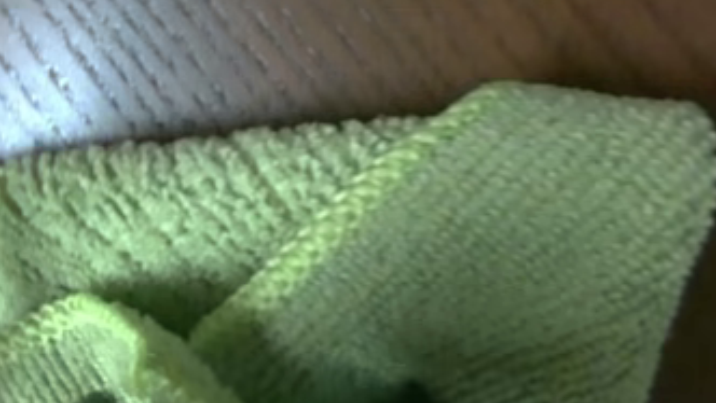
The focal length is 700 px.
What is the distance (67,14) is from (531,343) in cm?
8.4

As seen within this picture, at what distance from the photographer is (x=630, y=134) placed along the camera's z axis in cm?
9.0

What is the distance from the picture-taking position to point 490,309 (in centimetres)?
9.6

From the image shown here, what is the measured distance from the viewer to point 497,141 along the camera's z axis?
9.0 centimetres

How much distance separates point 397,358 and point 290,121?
0.04 meters

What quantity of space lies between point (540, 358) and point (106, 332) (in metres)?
0.06

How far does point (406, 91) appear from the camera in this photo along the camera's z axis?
10.3 centimetres

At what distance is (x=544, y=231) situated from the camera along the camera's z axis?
0.09 metres

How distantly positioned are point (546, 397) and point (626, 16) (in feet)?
0.17

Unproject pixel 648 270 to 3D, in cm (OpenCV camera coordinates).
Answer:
(3.5, 0.9, 9.4)

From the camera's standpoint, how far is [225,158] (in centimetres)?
10.1

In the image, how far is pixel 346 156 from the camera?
0.10 metres

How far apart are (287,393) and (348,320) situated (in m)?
0.01

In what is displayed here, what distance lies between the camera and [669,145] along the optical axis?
0.09 metres

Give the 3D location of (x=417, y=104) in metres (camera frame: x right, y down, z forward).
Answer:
(0.008, -0.014, 0.104)

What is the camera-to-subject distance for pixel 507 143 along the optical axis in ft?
0.30

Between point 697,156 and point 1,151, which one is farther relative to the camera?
point 1,151

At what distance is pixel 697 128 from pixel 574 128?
0.01 metres

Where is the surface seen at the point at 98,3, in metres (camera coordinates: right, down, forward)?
(-0.040, -0.031, 0.104)
